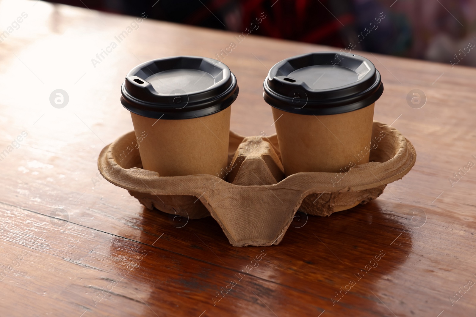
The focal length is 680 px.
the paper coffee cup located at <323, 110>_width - 8.4 centimetres.
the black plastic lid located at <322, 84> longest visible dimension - 8.2 centimetres.
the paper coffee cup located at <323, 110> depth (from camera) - 46.2 centimetres.
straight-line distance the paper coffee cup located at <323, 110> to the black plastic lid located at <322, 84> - 2.2 centimetres.
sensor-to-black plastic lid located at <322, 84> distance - 47.3 centimetres.
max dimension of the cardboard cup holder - 21.3 centimetres.
